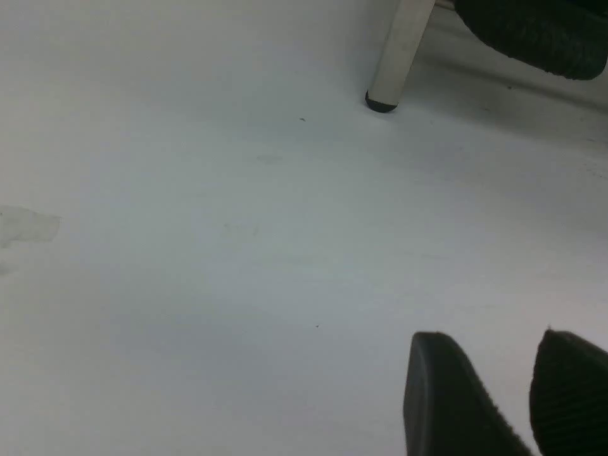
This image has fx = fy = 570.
> Estimate how far from the lens the point at (2, 116) is.
11.9 inches
> From this vantage point, how far off is the point at (489, 361)?
10.2 inches
> Estimate, in the real 3D scene, the distance from the point at (386, 391) to the point at (354, 327).
1.3 inches
> need distance the point at (523, 118) to the point at (489, 361)
9.0 inches
> How far does the point at (102, 68) lie from the point of view of this shot?
13.9 inches
> What's the camera depth reading for the point at (386, 391)?
9.3 inches
> i need the depth for the point at (354, 327)
10.1 inches
> The point at (523, 118) and the point at (547, 437): which one is nearer to the camera?
The point at (547, 437)
